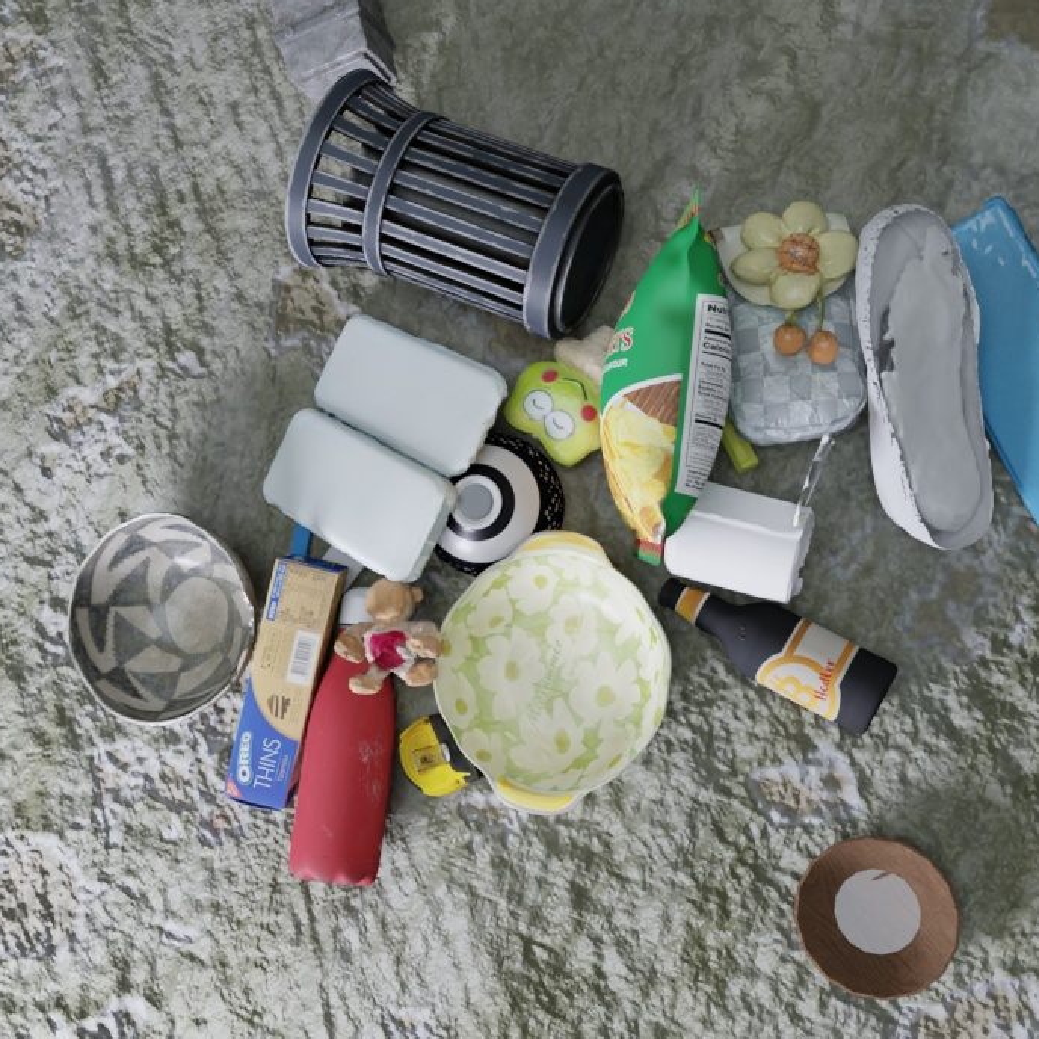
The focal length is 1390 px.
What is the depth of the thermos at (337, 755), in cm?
113.6
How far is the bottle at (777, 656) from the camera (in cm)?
104.6
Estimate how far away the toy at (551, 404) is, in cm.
111.9
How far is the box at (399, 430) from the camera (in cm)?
113.9
